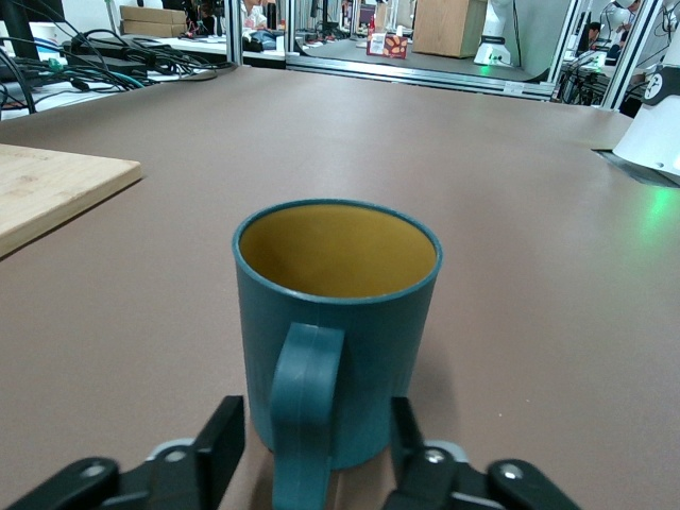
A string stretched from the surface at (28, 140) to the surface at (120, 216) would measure 267 mm.
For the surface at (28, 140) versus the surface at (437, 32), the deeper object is the surface at (437, 32).
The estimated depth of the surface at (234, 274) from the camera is 302 mm.
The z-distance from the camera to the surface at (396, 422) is 137 mm.
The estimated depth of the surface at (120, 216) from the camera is 365 mm.
